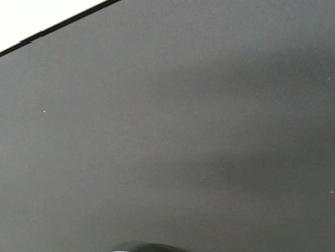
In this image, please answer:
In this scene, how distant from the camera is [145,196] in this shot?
0.44 meters

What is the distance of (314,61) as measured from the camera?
0.27m

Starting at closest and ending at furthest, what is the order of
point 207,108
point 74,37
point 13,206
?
1. point 207,108
2. point 74,37
3. point 13,206

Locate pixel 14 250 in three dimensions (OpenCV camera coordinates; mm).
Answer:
(-289, 236, 729)

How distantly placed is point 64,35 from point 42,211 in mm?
303

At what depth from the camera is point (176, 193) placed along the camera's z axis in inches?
16.01

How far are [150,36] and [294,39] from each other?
0.411ft

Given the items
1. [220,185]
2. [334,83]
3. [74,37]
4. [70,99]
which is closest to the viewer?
[334,83]

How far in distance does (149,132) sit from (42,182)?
242 millimetres

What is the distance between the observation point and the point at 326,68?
0.27 m

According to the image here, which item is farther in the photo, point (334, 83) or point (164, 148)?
point (164, 148)

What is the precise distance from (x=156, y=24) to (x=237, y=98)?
0.09m

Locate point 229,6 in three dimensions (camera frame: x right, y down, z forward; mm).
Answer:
(45, -87, 293)

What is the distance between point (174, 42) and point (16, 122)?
29.4 centimetres

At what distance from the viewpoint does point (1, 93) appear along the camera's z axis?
52.3 centimetres

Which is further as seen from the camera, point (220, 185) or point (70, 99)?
point (70, 99)

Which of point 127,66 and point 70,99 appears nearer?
point 127,66

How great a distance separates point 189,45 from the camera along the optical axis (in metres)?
0.33

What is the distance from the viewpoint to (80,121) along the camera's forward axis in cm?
45.0

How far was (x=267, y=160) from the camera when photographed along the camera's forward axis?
326 millimetres

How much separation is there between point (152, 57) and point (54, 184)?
0.28 meters

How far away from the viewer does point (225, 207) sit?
1.230 feet

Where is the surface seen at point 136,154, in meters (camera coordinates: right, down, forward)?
(-0.033, 0.031, 0.418)
